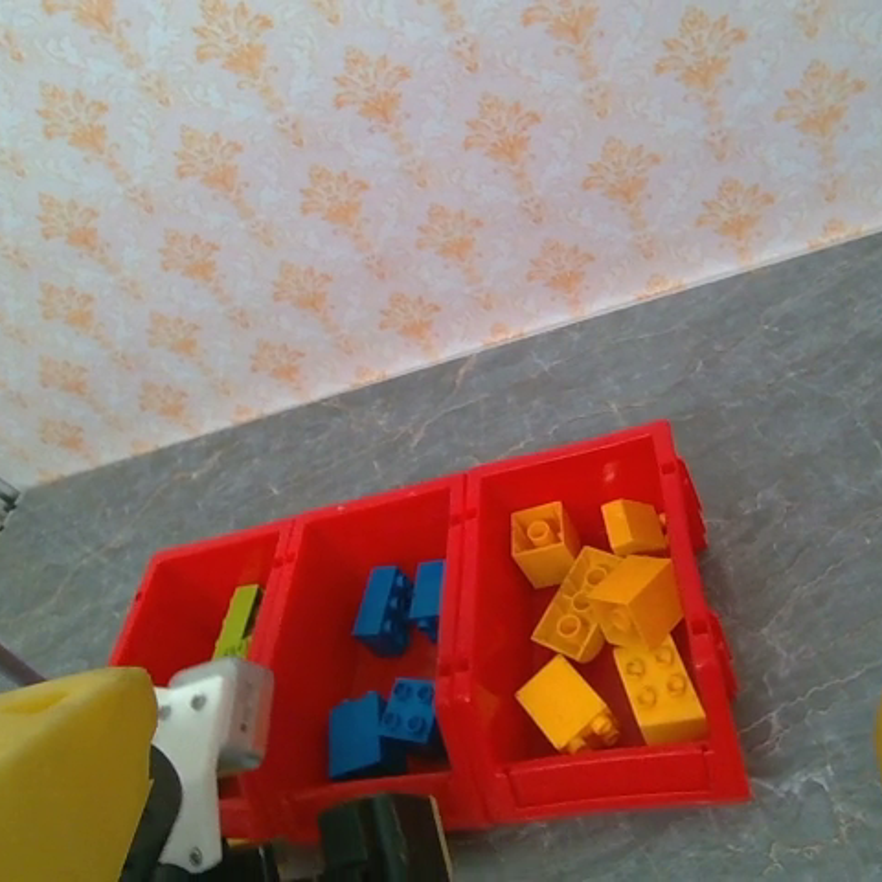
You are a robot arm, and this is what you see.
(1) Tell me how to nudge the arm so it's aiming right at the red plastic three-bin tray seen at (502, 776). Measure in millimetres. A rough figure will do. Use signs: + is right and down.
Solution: -7, +213
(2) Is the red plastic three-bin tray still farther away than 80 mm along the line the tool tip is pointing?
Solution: yes
